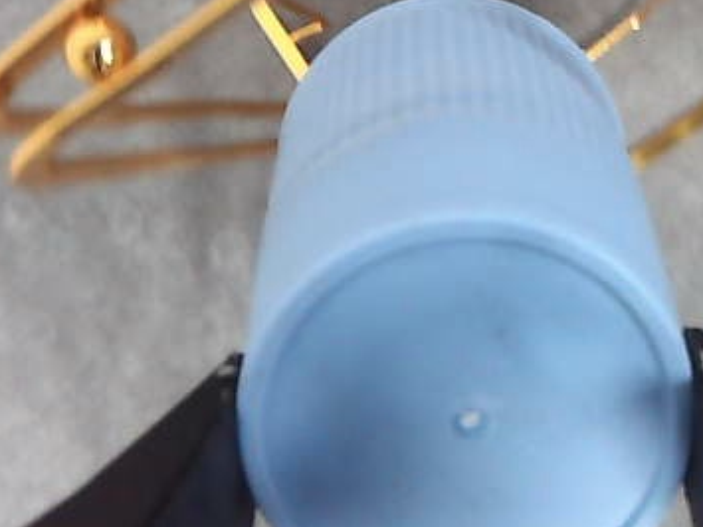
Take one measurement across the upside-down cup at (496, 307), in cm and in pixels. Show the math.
Physical size: about 4.9 cm
Edges: (254, 307), (674, 307)
Size in pixels = 674 - 254 = 420 px
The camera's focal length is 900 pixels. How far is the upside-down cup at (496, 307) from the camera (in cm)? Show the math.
Depth = focal length * physical size / size in pixels = 900 * 4.9 / 420 = 10.5 cm
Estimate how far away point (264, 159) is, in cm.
30.6
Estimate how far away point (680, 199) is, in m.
0.286
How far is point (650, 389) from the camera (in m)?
0.108
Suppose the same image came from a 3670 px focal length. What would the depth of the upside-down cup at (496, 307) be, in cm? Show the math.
Depth = focal length * physical size / size in pixels = 3670 * 4.9 / 420 = 42.8 cm
